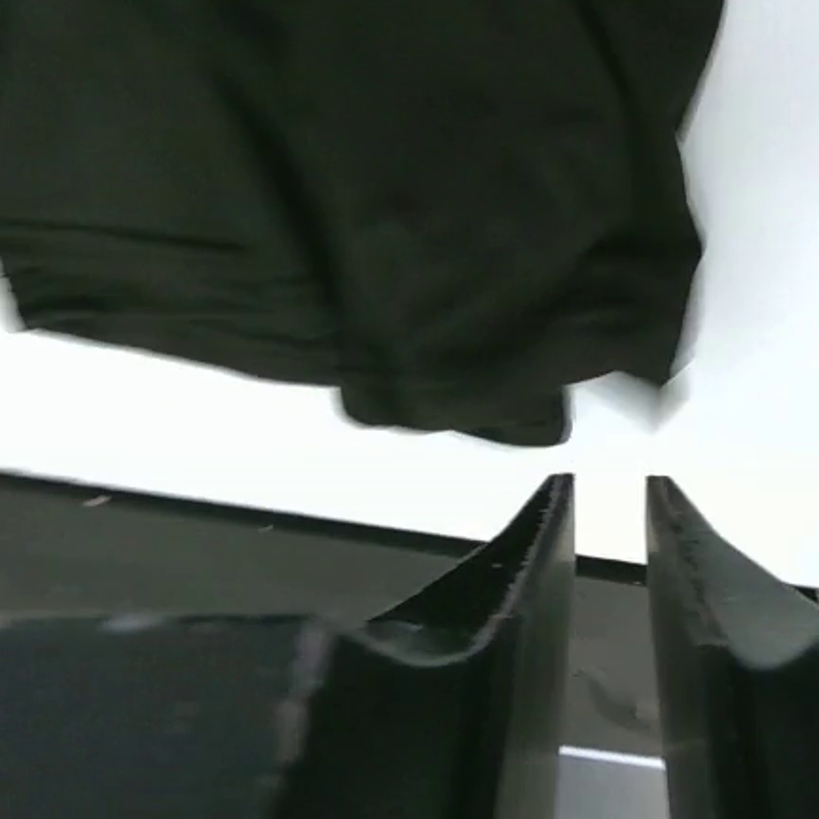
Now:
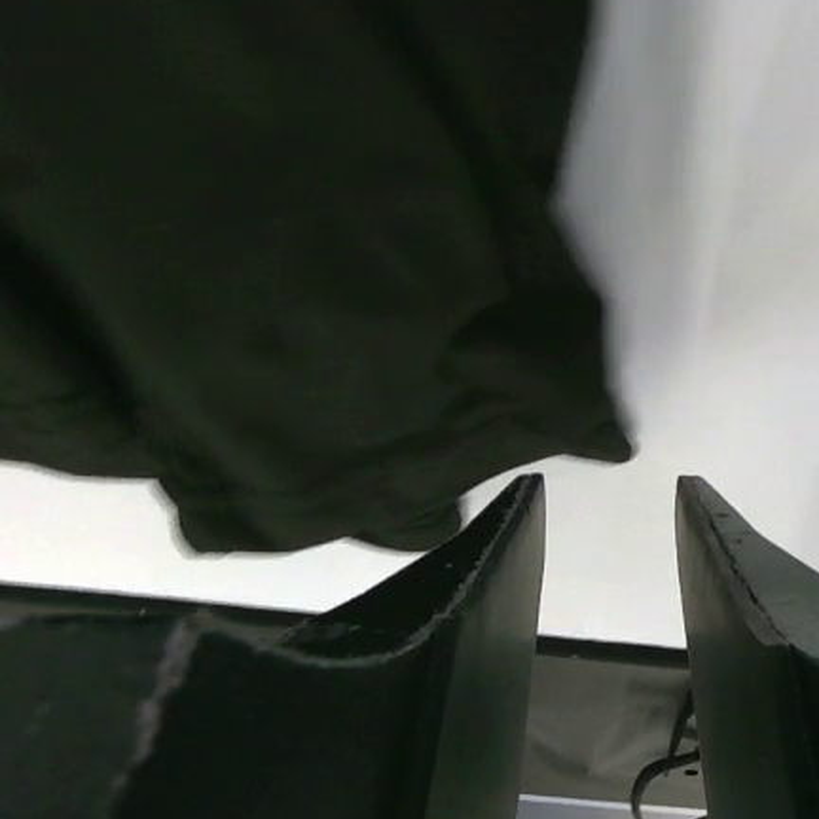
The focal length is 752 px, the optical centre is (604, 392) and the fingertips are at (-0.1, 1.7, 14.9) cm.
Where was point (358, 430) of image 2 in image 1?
[498, 323]
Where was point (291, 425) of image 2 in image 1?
[451, 315]
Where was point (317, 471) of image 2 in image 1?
[462, 356]
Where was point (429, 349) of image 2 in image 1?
[565, 261]
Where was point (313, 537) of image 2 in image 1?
[446, 421]
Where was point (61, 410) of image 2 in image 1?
[289, 290]
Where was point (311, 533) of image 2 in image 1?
[445, 416]
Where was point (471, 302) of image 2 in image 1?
[604, 225]
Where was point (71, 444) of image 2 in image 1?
[285, 328]
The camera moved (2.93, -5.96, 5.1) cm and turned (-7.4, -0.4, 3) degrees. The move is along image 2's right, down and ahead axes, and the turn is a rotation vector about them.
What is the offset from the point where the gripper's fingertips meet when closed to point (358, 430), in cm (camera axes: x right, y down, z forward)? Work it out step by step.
In image 1: (498, 323)
Lens distortion: small
Corrected for the turn = (498, 323) rotated by (7.4, 0.4, -3) degrees = (495, 229)
Shift in y = 229 - 430 = -201 px
Pixels from centre = 229 - 392 = -163 px
Depth = (focal length * move down - pixels from centre * move ahead) / shift = (752 * (-5.96) - (-163) * 5.1) / (-201) = (-4481.92 - (-831.3)) / (-201) = -3650.62 / (-201) = 18.2 cm
Right of the camera = (x - centre x) * depth / focal length = (358 - 604) * 18.2 / 752 = -6.0 cm
Down from the camera = (y - centre y) * depth / focal length = (430 - 392) * 18.2 / 752 = 0.9 cm
From the fingertips = (right, down, depth) - fingertips = (-6.0, 0.9, 18.2) - (-0.1, 1.7, 14.9) = (-5.9, -0.8, 3.3) cm
Is that point where the fingertips would close? no
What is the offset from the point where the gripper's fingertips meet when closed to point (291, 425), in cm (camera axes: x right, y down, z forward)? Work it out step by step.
In image 1: (451, 315)
Lens distortion: small
Corrected for the turn = (451, 315) rotated by (7.4, 0.4, -3) degrees = (447, 223)
Shift in y = 223 - 425 = -202 px
Pixels from centre = 223 - 392 = -169 px
Depth = (focal length * move down - pixels from centre * move ahead) / shift = (752 * (-5.96) - (-169) * 5.1) / (-202) = (-4481.92 - (-861.9)) / (-202) = -3620.02 / (-202) = 17.9 cm
Right of the camera = (x - centre x) * depth / focal length = (291 - 604) * 17.9 / 752 = -7.5 cm
Down from the camera = (y - centre y) * depth / focal length = (425 - 392) * 17.9 / 752 = 0.8 cm
From the fingertips = (right, down, depth) - fingertips = (-7.5, 0.8, 17.9) - (-0.1, 1.7, 14.9) = (-7.4, -0.9, 3.0) cm
Is that point where the fingertips would close? no
